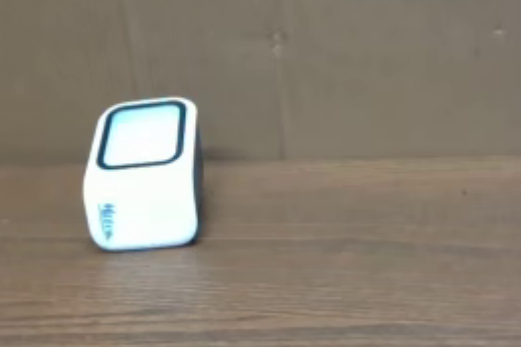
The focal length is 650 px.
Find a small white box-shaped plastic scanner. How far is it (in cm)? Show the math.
Location: (144, 154)
Edges: (86, 174), (200, 174)
Size in pixels = 200 - 86 = 114 px
Real size ≈ 9.2 cm
Depth = focal length * real size / size in pixels = 650 * 9.2 / 114 = 52.5 cm
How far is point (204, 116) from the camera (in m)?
0.664
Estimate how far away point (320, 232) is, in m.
0.510
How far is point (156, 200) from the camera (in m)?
0.505
